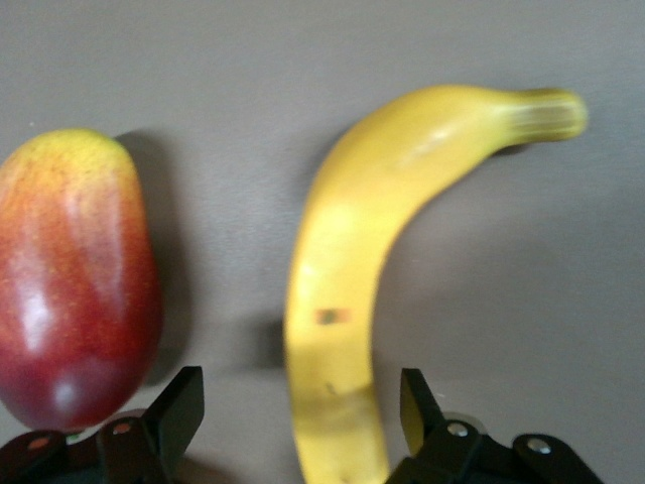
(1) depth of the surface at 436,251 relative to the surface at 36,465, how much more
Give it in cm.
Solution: Something like 7.2 centimetres.
